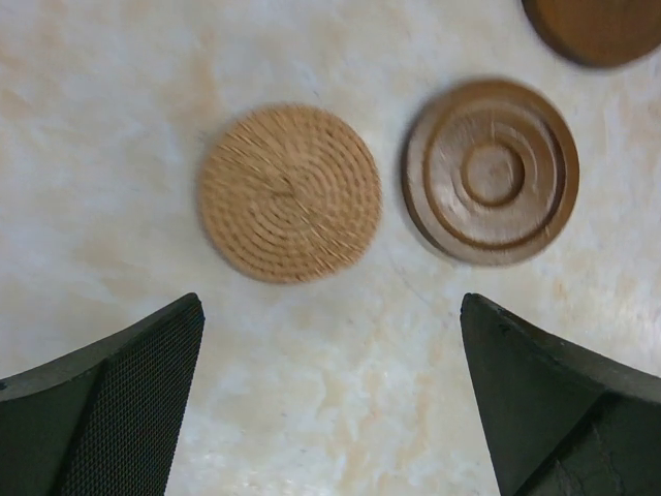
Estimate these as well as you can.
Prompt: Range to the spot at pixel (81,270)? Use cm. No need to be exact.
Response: 23 centimeters.

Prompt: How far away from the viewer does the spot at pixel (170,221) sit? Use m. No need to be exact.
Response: 0.24 meters.

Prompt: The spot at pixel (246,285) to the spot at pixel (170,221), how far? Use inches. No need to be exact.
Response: 2 inches.

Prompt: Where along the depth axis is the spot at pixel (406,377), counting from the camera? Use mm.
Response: 262 millimeters.

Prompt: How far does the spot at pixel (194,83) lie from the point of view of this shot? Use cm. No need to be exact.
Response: 24 centimeters.

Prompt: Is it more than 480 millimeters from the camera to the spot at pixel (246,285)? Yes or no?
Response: No.

